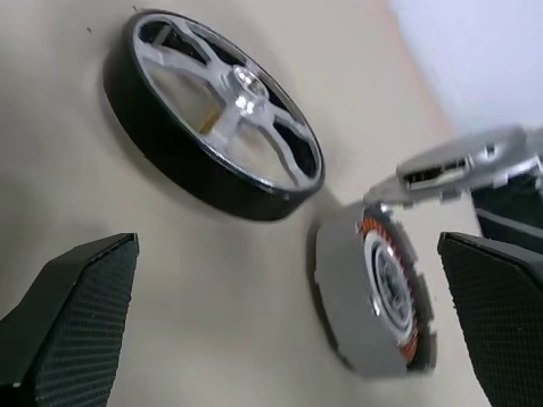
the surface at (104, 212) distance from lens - 120 millimeters.
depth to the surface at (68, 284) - 68 millimeters.
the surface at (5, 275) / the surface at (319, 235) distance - 146 millimeters.
